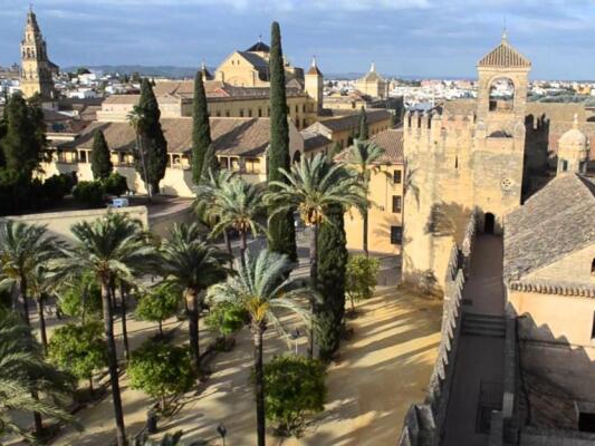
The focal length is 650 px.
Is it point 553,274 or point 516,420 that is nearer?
point 516,420

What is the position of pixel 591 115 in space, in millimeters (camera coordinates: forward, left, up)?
(72134, -32943, 12088)

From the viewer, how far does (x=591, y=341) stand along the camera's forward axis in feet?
66.2

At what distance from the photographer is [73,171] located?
56.6m

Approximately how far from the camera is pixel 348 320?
3238cm

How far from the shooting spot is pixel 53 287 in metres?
22.6

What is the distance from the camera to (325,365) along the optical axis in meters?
27.2

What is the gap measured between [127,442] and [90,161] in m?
38.0

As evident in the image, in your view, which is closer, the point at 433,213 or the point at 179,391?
the point at 179,391

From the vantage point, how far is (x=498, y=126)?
3242cm

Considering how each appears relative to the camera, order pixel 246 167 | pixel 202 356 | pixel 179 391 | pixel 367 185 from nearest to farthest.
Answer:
1. pixel 179 391
2. pixel 202 356
3. pixel 367 185
4. pixel 246 167

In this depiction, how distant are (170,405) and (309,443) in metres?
5.79

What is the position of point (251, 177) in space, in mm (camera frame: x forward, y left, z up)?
(51857, 3669, 3625)

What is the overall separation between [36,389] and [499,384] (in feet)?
42.5

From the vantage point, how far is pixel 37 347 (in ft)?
58.5

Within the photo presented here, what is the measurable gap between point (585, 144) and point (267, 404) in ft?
68.6

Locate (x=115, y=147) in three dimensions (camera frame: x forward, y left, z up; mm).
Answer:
(54927, 15417, 6385)

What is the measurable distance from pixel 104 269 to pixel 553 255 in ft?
46.7

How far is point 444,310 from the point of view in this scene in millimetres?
23207

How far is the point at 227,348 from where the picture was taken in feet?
94.3

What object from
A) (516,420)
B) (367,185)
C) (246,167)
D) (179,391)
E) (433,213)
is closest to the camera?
(516,420)

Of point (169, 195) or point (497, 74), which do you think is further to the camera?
point (169, 195)

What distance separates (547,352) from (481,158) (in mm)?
13433
